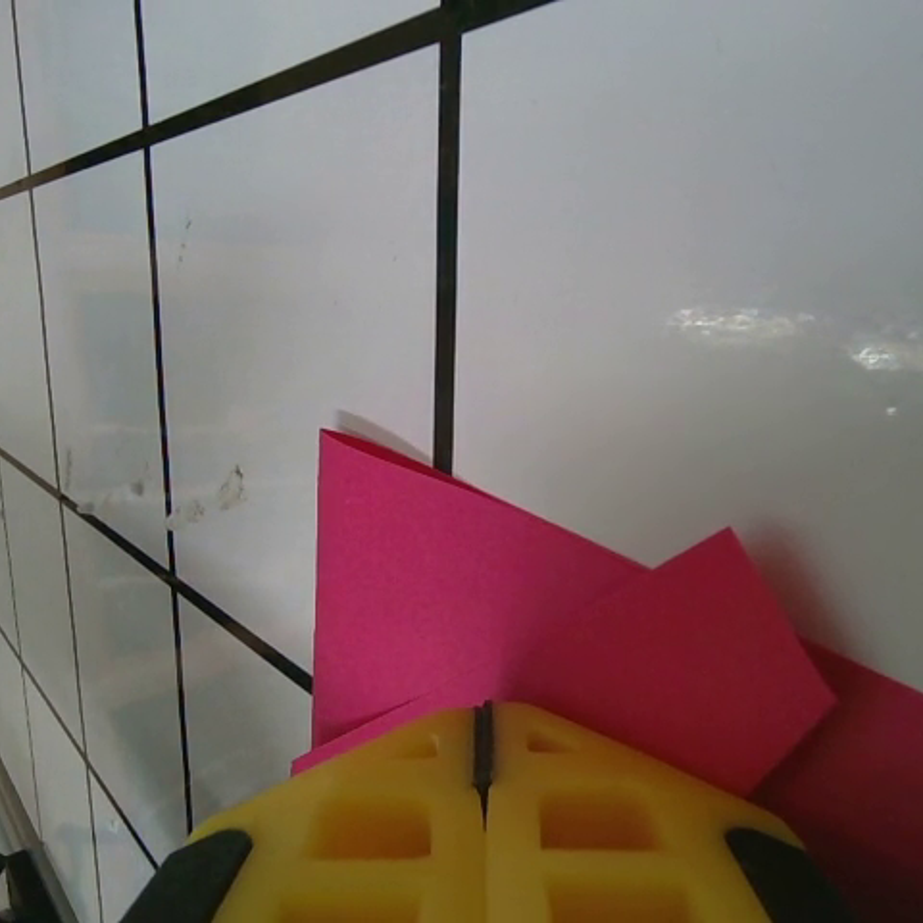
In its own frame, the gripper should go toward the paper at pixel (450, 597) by 0.4 cm left and 1.3 cm up.
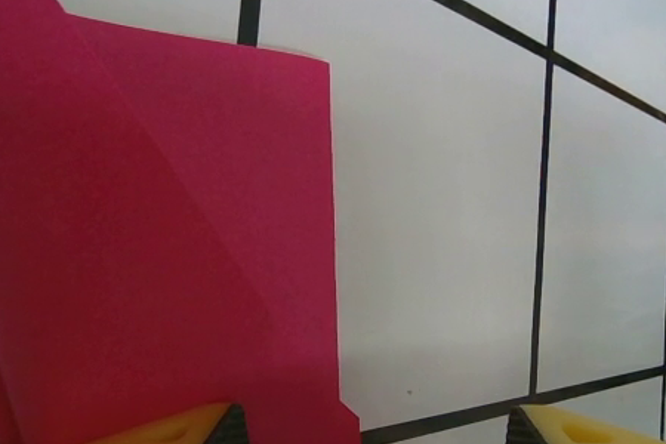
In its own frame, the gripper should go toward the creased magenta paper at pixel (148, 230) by 3.5 cm left and 3.1 cm up.
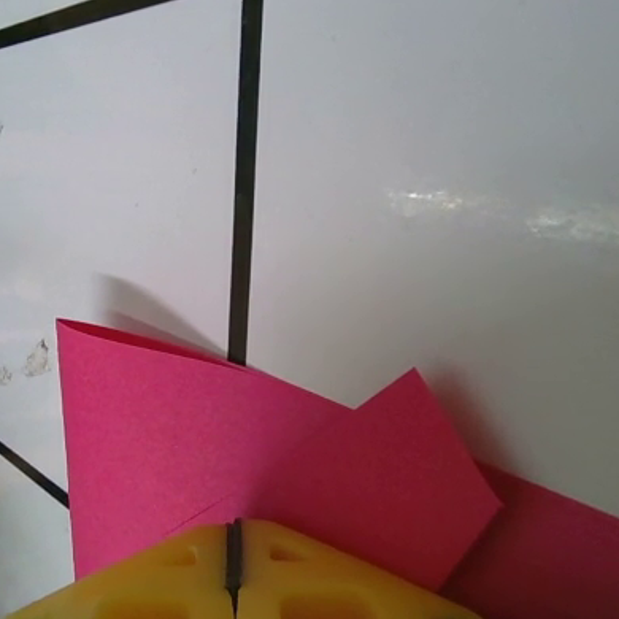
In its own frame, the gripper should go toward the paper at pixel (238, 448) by 0.0 cm right and 1.4 cm up.
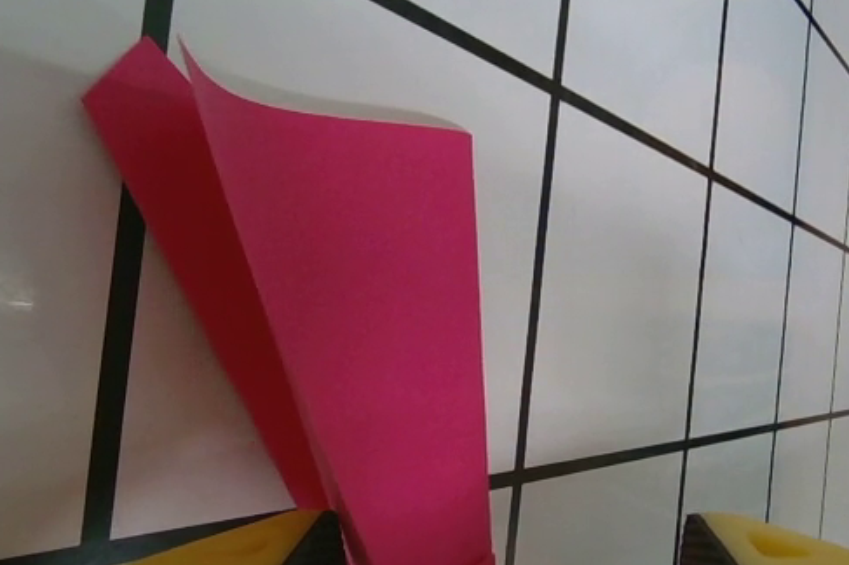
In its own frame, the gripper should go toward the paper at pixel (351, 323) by 3.0 cm left and 0.9 cm up.
